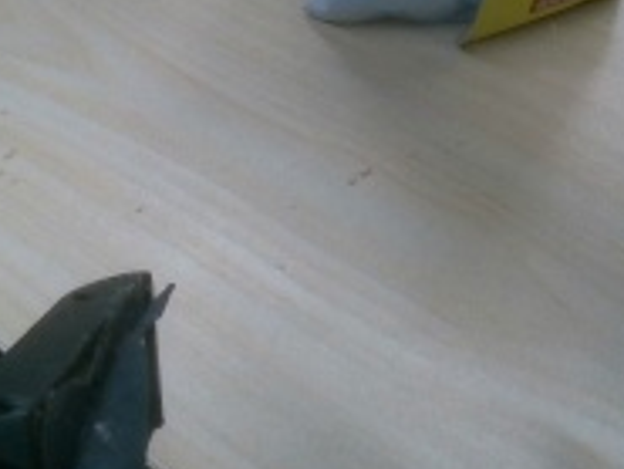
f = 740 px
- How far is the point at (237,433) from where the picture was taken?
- 5 inches, roughly.
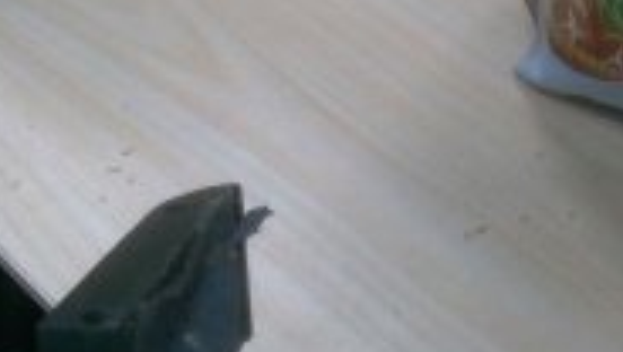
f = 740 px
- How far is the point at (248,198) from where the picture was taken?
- 7 inches, roughly.
